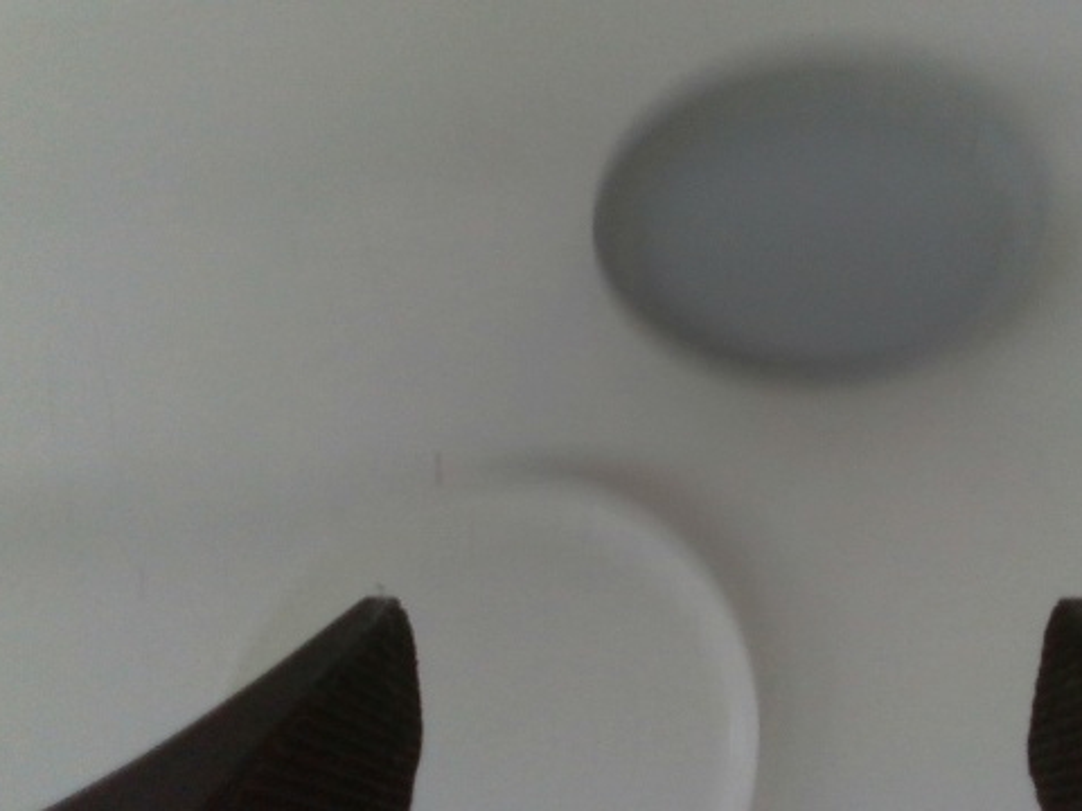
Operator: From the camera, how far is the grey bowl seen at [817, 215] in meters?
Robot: 0.438 m
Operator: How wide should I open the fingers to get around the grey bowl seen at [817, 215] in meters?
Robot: 0.192 m
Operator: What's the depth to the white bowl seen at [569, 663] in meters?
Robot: 0.357 m
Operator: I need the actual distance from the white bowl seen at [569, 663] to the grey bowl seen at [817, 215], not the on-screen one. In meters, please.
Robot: 0.215 m
